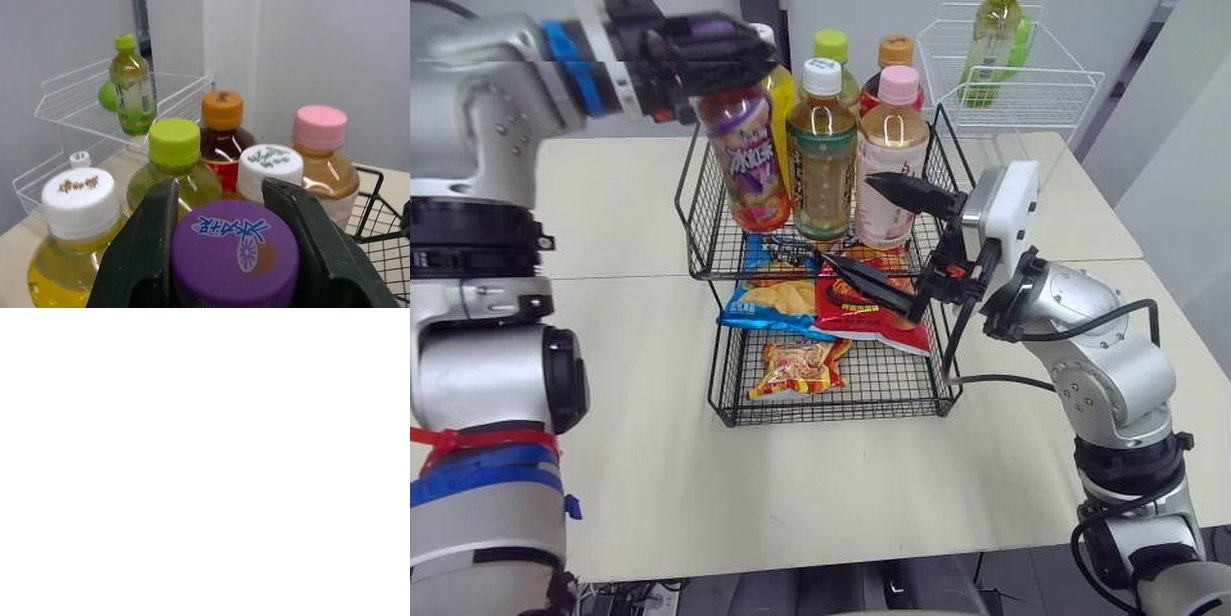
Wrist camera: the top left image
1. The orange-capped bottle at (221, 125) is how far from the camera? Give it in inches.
8.2
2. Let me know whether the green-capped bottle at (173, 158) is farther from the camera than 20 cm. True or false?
false
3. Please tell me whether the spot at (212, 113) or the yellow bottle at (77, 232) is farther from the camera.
spot at (212, 113)
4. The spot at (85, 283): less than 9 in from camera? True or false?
true
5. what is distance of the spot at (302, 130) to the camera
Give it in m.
0.177
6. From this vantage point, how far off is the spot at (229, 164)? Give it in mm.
212
